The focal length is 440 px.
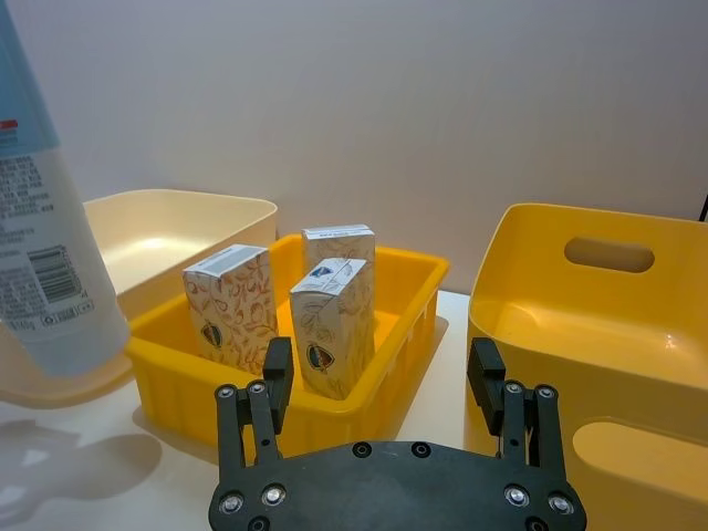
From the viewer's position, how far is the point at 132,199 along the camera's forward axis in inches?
24.34

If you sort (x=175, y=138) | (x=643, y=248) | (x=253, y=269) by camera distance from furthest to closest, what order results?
(x=175, y=138)
(x=643, y=248)
(x=253, y=269)

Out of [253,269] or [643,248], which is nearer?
[253,269]

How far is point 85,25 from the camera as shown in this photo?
59.8cm

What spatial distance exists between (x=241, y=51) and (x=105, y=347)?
1.375 feet

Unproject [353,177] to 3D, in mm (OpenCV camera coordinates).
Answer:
(-3, -106, 523)

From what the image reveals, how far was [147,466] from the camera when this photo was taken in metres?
0.28

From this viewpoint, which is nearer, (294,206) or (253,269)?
(253,269)

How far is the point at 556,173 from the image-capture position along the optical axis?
0.43 meters

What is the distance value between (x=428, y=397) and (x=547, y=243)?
214mm

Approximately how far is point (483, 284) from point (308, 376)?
140 millimetres

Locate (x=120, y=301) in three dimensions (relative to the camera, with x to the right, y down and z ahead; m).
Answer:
(-0.177, 0.027, 0.325)

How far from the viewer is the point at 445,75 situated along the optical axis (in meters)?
0.44

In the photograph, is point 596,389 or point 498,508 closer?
point 498,508

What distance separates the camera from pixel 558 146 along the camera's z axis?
42.6 centimetres

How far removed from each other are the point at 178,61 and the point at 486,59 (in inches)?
15.31

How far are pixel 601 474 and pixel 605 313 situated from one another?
0.28 meters

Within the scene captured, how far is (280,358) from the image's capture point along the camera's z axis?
0.16 m

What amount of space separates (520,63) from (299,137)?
0.26 meters

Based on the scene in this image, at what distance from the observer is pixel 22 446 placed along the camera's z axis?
29.0cm

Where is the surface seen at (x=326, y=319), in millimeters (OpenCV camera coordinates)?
(-19, 34, 278)

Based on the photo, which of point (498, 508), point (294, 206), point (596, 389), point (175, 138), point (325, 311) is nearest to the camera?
point (498, 508)

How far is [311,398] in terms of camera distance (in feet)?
0.76
